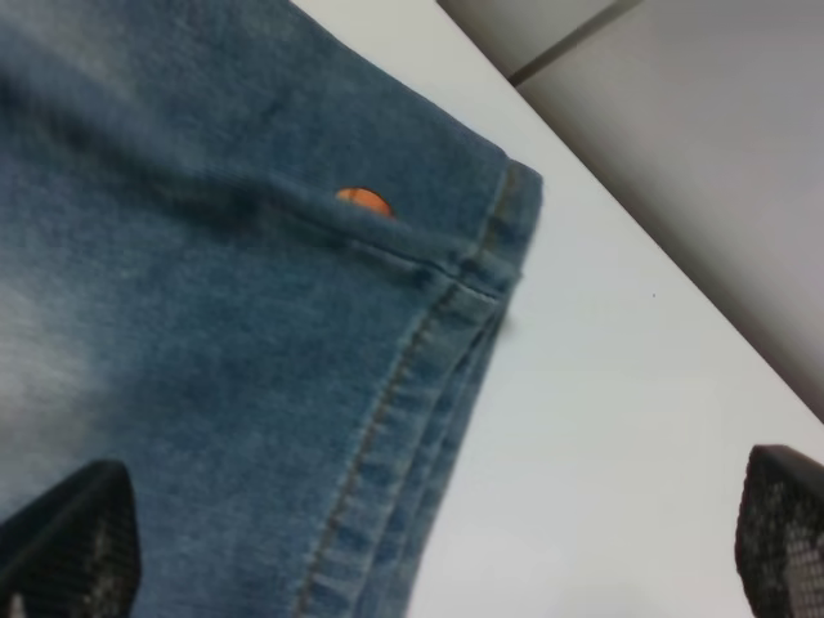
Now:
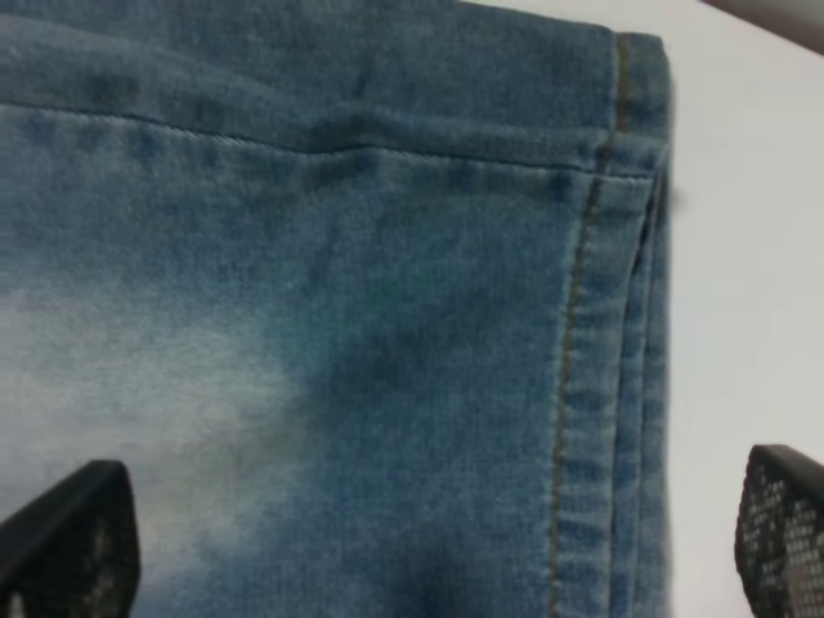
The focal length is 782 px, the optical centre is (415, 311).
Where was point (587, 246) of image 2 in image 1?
[425, 334]
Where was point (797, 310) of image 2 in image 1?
[573, 449]
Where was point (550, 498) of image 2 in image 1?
[311, 559]
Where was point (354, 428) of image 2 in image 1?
[144, 438]
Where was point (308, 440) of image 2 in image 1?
[90, 437]
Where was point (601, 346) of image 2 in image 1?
[407, 428]
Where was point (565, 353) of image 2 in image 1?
[373, 425]
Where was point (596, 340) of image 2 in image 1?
[404, 421]
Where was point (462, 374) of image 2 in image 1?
[271, 416]
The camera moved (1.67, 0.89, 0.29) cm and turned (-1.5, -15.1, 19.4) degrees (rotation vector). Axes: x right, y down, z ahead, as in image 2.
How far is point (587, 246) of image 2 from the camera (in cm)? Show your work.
In image 1: (425, 334)
Lens distortion: small
With the camera's turn undone = (425, 334) rotated by (1.5, 15.1, -19.4) degrees = (637, 274)
Disparity in x = 637 - 587 = 50 px
Pixels from centre = 637 - 415 = 222 px
Depth = (focal length · move right - pixels from centre · move ahead) / disparity = (782 · 1.67 - 222 · 0.29) / 50 = (1305.94 - 64.38) / 50 = 1241.56 / 50 = 24.8 cm
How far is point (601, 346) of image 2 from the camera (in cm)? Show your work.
In image 1: (407, 428)
Lens distortion: small
With the camera's turn undone = (407, 428) rotated by (1.5, 15.1, -19.4) degrees = (651, 372)
Disparity in x = 651 - 601 = 50 px
Pixels from centre = 651 - 415 = 236 px
Depth = (focal length · move right - pixels from centre · move ahead) / disparity = (782 · 1.67 - 236 · 0.29) / 50 = (1305.94 - 68.44) / 50 = 1237.5 / 50 = 24.8 cm
